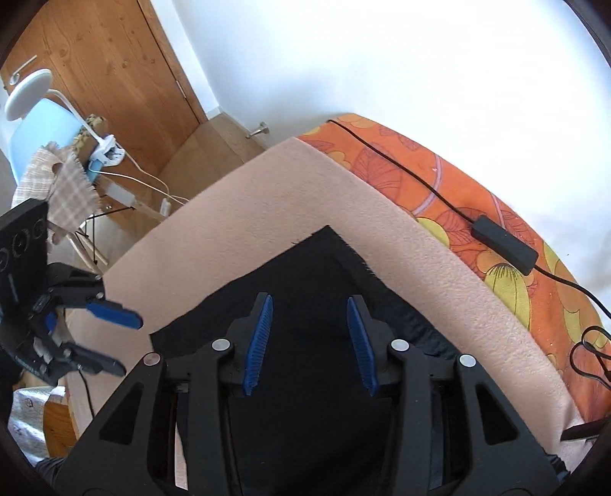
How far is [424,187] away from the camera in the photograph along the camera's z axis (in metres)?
0.21

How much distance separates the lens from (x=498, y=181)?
173 mm

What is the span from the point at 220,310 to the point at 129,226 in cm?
106.2

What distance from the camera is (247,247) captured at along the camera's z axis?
21.4cm

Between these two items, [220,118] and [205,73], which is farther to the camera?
[220,118]

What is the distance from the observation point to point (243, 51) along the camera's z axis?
0.46m

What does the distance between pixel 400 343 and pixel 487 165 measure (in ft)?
0.70

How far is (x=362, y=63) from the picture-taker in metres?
0.23

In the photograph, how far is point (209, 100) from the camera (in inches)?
44.68

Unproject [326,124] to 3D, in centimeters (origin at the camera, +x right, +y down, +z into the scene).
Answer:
(2.8, -16.8, 30.7)

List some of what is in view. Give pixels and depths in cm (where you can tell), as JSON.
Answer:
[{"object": "pants", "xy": [305, 275], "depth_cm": 17.9}, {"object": "wooden door", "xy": [95, 50]}, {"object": "orange floral sheet", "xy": [477, 198], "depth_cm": 18.9}]

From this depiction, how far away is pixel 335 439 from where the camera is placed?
0.358ft

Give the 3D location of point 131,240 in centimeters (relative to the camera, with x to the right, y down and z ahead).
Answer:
(-78.6, -0.5, 83.9)

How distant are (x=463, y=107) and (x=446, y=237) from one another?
129mm

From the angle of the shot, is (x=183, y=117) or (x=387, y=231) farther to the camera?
(x=183, y=117)

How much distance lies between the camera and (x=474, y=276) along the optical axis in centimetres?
14.9

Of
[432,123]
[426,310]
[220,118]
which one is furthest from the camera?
[220,118]

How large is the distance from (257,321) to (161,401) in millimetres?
52
